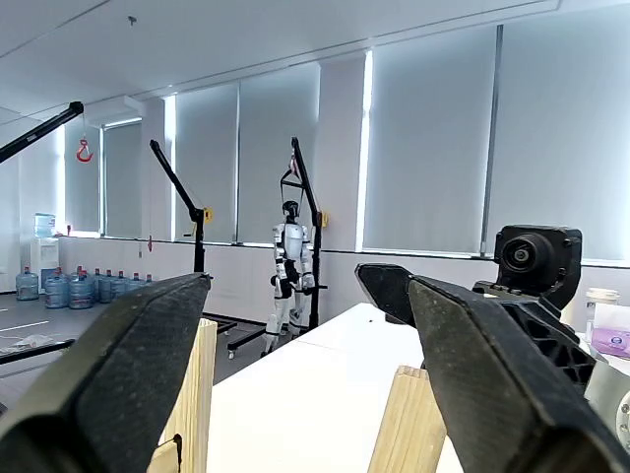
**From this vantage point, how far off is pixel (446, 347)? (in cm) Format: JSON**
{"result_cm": 7.2}

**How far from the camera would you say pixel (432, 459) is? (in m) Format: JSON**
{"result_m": 0.150}

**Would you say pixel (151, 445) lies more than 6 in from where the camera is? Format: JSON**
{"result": false}

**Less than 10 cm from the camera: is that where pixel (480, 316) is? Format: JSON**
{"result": true}

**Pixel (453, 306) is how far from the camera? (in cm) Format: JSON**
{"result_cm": 7.0}

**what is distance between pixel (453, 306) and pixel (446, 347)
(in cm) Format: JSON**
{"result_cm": 1.0}

